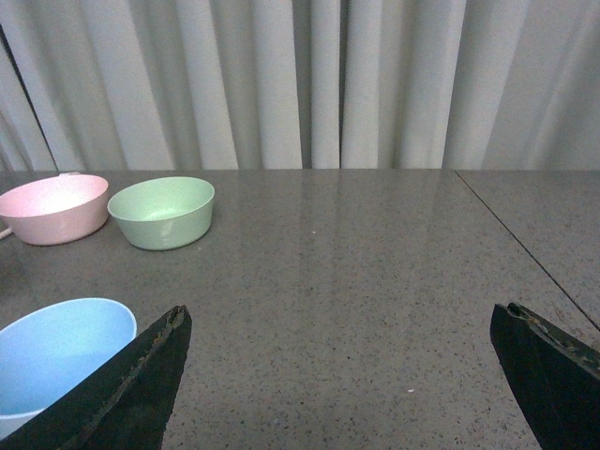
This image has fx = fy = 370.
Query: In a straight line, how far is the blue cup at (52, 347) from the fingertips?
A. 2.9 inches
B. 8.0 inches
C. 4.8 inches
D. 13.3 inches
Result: B
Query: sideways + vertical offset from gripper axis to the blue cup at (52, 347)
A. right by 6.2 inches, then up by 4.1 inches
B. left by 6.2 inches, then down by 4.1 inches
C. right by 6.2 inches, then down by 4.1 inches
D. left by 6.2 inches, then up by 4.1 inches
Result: B
